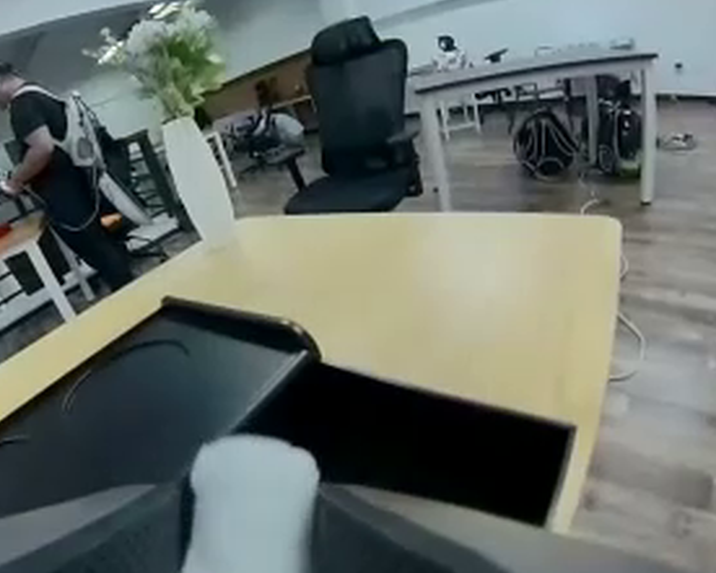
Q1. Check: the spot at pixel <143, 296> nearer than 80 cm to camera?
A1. Yes.

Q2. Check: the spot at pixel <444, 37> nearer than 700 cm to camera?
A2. Yes.

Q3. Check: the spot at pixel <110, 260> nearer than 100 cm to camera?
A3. No.

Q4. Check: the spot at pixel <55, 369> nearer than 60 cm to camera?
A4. Yes.

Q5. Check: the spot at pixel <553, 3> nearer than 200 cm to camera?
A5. No.

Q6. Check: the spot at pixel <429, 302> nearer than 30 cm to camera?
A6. No.

